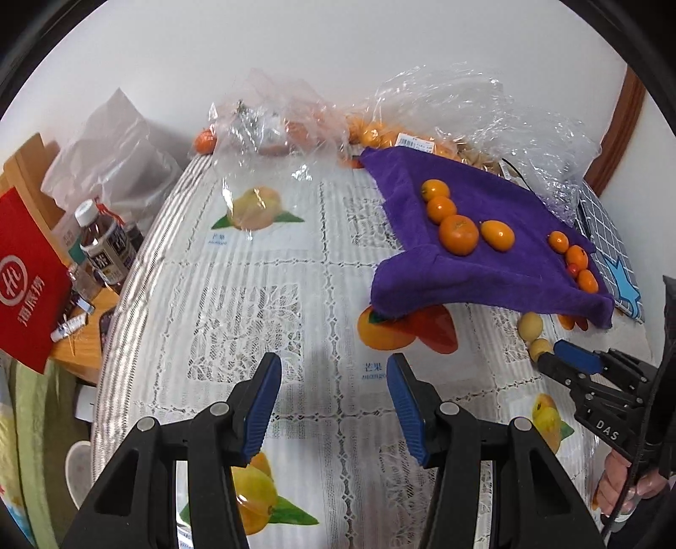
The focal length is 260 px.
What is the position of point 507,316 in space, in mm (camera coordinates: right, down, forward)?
(165, 22, 208)

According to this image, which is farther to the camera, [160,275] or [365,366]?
[160,275]

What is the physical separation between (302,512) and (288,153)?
0.314m

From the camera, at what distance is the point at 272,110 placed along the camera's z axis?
9.91 inches

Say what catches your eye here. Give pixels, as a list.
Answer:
- red paper bag (30,270)
- bottle (103,241)

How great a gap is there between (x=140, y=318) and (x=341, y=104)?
16.20 inches

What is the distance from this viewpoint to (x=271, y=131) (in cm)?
24.7

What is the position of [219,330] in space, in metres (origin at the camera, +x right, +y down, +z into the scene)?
(-0.080, 0.026, 0.169)

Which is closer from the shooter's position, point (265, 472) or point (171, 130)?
point (265, 472)

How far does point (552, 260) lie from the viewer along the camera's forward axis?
0.263 meters

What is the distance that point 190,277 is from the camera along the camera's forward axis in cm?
18.9

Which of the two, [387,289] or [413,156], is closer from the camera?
[387,289]

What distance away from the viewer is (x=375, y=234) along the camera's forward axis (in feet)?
0.790

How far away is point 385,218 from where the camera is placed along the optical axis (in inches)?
10.11

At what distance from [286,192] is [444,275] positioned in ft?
0.599

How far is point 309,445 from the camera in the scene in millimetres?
134

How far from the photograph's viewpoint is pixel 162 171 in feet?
1.104

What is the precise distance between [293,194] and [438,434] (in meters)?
0.257
